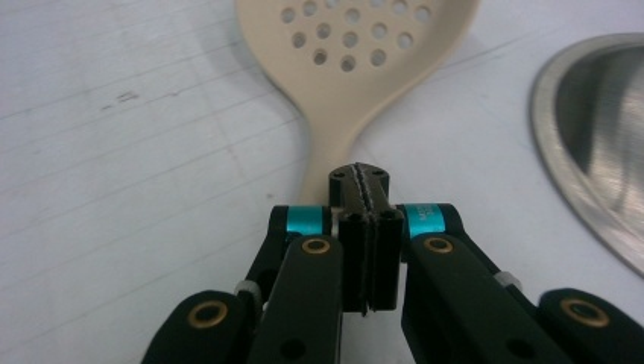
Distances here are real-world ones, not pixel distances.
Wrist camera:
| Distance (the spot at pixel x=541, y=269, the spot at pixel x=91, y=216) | 15 cm |
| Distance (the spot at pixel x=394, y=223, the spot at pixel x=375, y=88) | 6 cm |
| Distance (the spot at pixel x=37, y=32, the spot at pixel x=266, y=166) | 15 cm |
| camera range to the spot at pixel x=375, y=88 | 12 cm |
